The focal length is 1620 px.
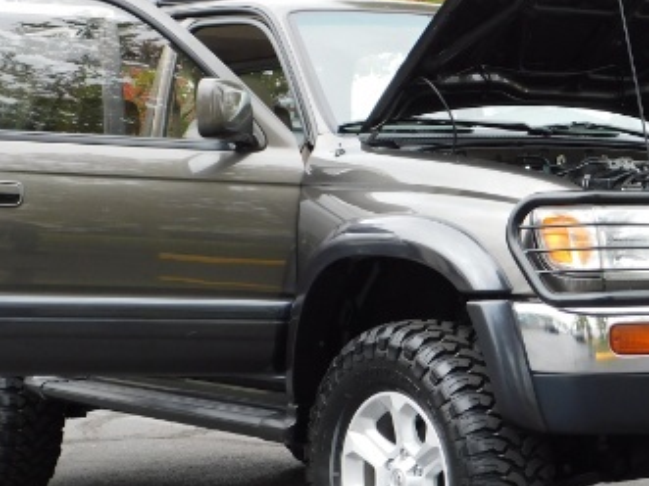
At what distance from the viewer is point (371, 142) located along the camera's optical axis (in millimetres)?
5341

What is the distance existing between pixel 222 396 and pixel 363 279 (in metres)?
0.82

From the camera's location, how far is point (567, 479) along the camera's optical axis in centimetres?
476

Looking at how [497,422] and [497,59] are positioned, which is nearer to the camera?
[497,422]

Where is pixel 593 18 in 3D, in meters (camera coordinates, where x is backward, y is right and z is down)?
(-5.53, 0.92, -0.77)

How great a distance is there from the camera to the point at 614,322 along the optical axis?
426 centimetres

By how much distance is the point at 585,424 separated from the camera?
4.26 metres

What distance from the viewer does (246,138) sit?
5343mm

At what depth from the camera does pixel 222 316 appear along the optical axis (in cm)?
535

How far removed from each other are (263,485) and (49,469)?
107 cm

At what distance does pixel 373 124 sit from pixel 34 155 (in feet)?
3.66

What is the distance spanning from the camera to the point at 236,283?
536 centimetres

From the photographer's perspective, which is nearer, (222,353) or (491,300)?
(491,300)

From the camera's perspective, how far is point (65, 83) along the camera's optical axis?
5.66 meters

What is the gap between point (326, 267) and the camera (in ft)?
16.6

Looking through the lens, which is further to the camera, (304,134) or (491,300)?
(304,134)

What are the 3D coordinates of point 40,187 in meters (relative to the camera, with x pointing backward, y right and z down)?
(-5.32, -0.92, -0.18)

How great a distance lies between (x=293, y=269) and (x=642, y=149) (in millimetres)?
1420

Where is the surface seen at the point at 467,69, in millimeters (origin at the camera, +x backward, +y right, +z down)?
(-5408, 479, -581)

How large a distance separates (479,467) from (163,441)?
483 centimetres

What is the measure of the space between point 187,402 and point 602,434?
1.88 metres
